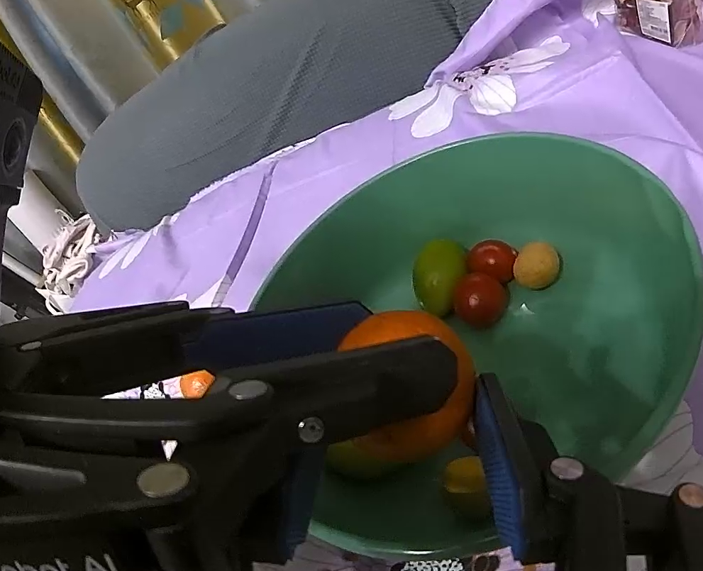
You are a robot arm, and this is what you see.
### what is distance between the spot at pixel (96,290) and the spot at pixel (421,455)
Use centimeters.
I get 70.9 cm.

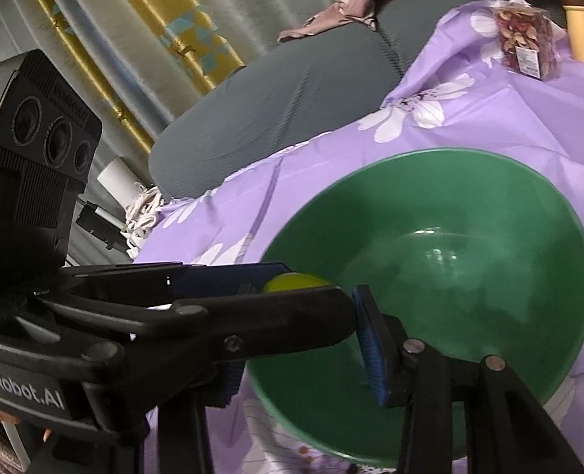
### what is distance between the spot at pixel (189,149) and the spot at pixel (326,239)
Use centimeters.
I get 62.7 cm.

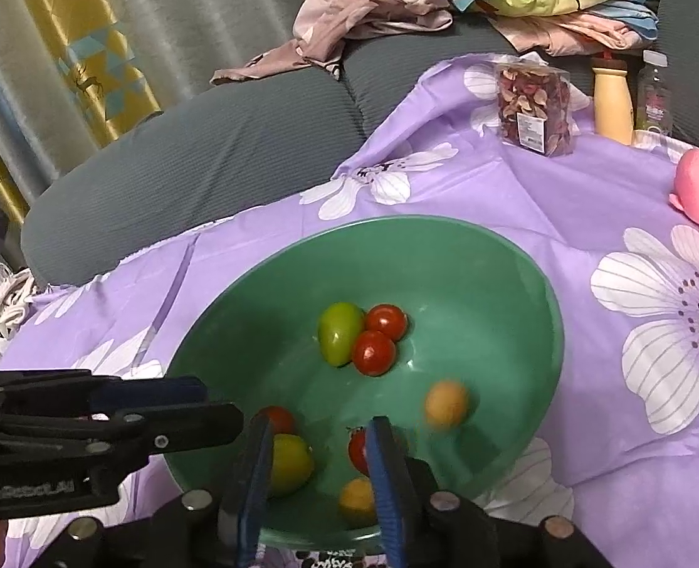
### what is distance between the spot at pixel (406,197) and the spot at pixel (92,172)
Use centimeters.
I get 61.9 cm.

